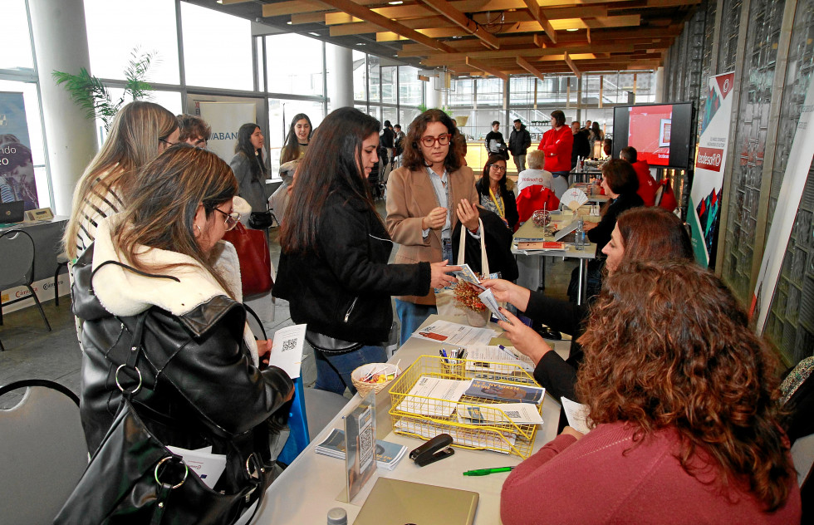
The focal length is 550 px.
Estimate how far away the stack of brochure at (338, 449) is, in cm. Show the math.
Endpoints: (323, 440), (400, 460)
Real span: about 21.2 cm
Span in pixels = sqrt((400 - 323)^2 + (460 - 440)^2) = 80 px
Distance = focal length * real span / span in pixels = 550 * 21.2 / 80 = 145.8 cm
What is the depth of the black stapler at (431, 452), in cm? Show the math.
Endpoints: (411, 459), (452, 438)
Real span: about 12.1 cm
Span in pixels = sqrt((452 - 411)^2 + (459 - 438)^2) = 46 px
Distance = focal length * real span / span in pixels = 550 * 12.1 / 46 = 144.7 cm
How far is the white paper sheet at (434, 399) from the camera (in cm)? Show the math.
Endpoints: (397, 408), (470, 380)
Real span: about 23.1 cm
Span in pixels = sqrt((470 - 397)^2 + (408 - 380)^2) = 78 px
Distance = focal length * real span / span in pixels = 550 * 23.1 / 78 = 162.9 cm
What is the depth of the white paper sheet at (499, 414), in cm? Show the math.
Endpoints: (457, 413), (539, 413)
Real span: about 22.6 cm
Span in pixels = 539 - 457 = 82 px
Distance = focal length * real span / span in pixels = 550 * 22.6 / 82 = 151.6 cm
